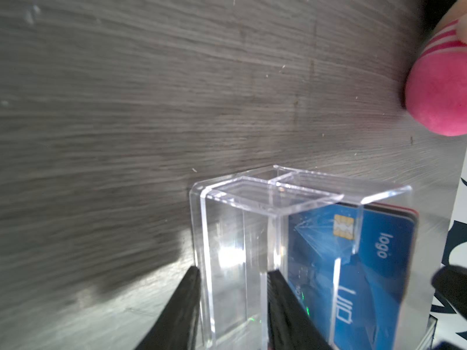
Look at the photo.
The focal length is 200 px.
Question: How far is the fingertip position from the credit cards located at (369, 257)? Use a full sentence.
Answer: The Euclidean distance from the gripper fingertips to the credit cards located at (369, 257) is 6.8 centimetres.

